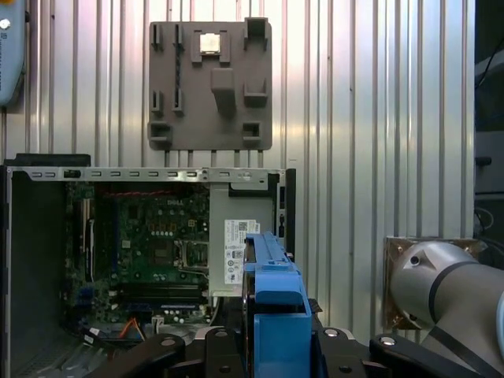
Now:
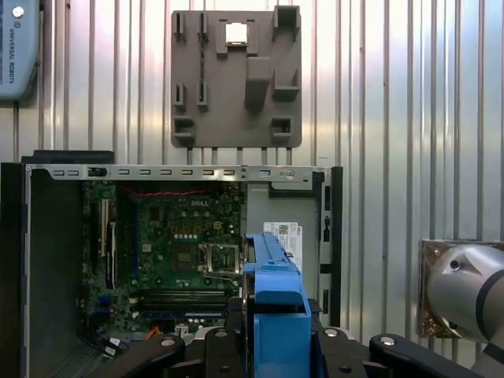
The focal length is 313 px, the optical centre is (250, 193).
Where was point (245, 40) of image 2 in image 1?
[218, 49]
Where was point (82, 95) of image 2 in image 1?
[66, 101]
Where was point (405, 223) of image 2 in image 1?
[370, 221]
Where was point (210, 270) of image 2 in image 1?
[185, 265]
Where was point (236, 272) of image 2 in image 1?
[208, 266]
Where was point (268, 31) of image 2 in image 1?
[240, 40]
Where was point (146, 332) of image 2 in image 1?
[124, 323]
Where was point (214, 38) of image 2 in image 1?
[189, 48]
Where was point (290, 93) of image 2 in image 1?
[260, 99]
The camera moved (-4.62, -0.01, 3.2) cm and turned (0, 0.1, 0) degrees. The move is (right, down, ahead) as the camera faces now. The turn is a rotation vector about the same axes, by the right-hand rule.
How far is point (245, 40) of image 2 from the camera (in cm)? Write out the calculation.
Same point in image 1: (218, 49)
Lens distortion: small
Corrected for the turn = (218, 49) rotated by (0, -0.1, 0) degrees = (217, 49)
Parallax in x = 217 - 245 = -28 px
Pixels from centre = 217 - 250 = -33 px
Depth = (focal length × move right - pixels from centre × move ahead) / parallax = (313 × (-4.62) - (-33) × 3.2) / (-28) = (-1446.06 - (-105.6)) / (-28) = -1340.46 / (-28) = 47.9 cm
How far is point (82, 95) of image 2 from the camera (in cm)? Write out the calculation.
Same point in image 1: (66, 101)
Lens distortion: small
Corrected for the turn = (66, 101) rotated by (0, -0.1, 0) degrees = (65, 101)
Parallax in x = 65 - 82 = -17 px
Pixels from centre = 65 - 250 = -185 px
Depth = (focal length × move right - pixels from centre × move ahead) / parallax = (313 × (-4.62) - (-185) × 3.2) / (-17) = (-1446.06 - (-592)) / (-17) = -854.06 / (-17) = 50.2 cm
